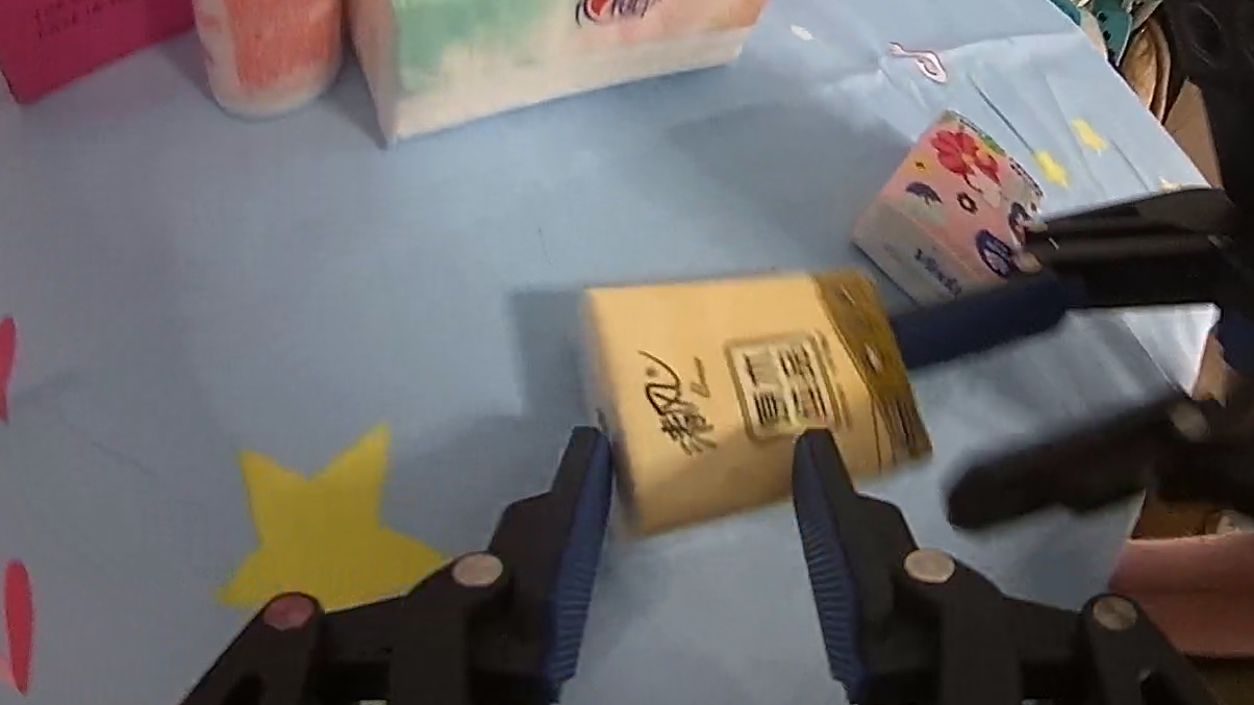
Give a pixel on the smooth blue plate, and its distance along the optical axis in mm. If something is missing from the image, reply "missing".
missing

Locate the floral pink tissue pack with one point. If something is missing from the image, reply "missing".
column 945, row 216

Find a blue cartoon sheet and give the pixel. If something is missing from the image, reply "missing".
column 307, row 257

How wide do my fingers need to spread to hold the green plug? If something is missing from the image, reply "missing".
missing

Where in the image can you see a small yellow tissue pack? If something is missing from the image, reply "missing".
column 755, row 384

